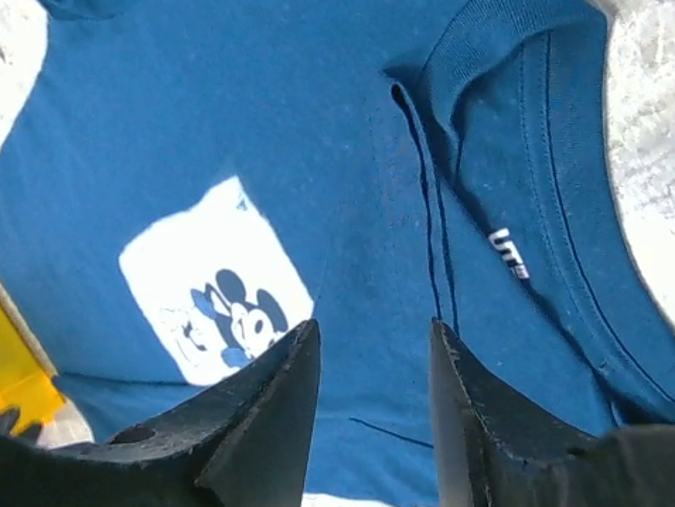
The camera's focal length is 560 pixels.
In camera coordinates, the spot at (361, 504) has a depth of thirty-six centimetres.
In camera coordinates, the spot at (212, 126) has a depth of twenty-nine centimetres.
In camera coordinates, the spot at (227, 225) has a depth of thirty-two centimetres.
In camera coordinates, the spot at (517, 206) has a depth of twenty centimetres.
